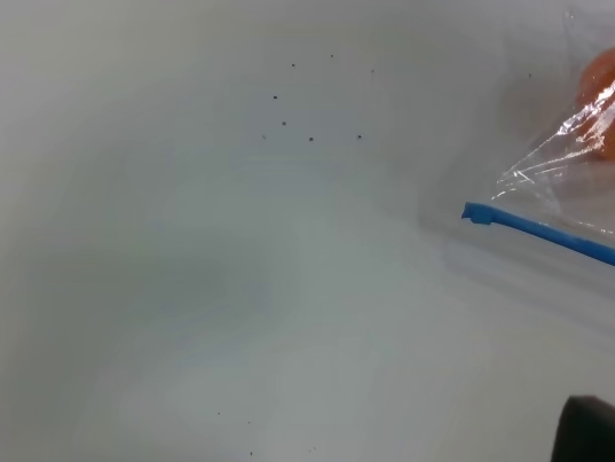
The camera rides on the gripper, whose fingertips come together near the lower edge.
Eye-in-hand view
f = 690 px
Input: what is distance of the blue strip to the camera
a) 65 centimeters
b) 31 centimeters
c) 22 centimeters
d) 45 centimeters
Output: d
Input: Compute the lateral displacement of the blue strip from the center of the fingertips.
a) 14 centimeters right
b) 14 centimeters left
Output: a
